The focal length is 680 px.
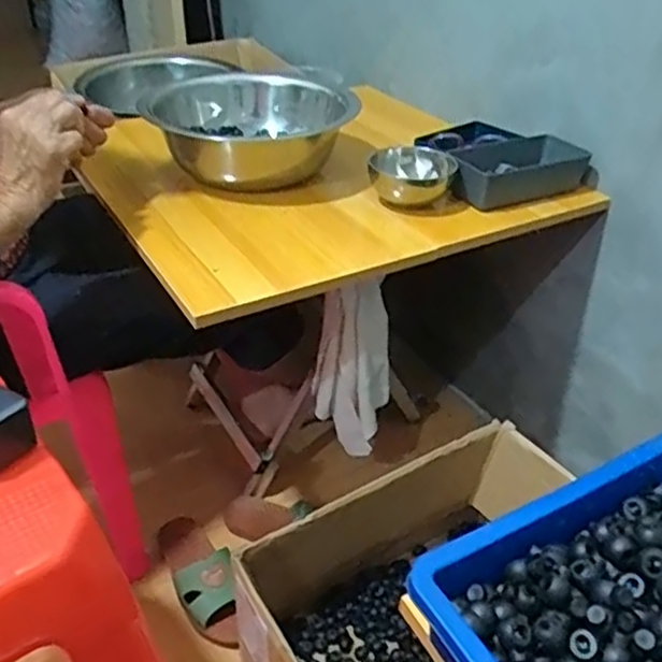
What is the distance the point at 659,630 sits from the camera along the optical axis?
1.136 feet

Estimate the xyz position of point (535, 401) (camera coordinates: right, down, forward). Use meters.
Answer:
(0.359, 0.123, 1.191)

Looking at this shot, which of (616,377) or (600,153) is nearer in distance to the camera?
(600,153)

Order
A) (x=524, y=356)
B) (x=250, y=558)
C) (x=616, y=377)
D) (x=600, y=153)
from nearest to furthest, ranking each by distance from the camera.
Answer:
1. (x=250, y=558)
2. (x=600, y=153)
3. (x=616, y=377)
4. (x=524, y=356)

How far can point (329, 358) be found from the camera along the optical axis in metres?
0.985

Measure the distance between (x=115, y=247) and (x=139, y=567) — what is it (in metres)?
0.484

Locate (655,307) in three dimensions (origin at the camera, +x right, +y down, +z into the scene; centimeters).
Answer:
(43.7, -3.1, 91.7)

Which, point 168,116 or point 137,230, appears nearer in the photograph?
point 137,230

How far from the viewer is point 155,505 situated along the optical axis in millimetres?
1183

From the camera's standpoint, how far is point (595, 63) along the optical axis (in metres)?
0.900

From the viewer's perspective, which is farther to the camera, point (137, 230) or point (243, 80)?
point (243, 80)

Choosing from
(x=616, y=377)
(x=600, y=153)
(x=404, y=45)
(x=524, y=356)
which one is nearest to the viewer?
(x=600, y=153)

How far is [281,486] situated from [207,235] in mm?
493

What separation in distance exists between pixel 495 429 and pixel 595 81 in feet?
1.615

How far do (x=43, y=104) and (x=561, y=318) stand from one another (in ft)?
2.588

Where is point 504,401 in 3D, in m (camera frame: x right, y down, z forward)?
(0.322, 0.131, 1.261)

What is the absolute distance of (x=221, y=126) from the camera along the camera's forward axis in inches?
38.33

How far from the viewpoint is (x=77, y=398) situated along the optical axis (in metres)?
0.862

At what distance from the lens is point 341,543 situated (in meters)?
0.888

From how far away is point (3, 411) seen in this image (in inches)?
20.29

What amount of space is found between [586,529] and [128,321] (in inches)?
24.91

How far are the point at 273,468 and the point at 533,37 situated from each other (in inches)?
30.26

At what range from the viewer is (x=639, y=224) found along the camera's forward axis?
0.896m
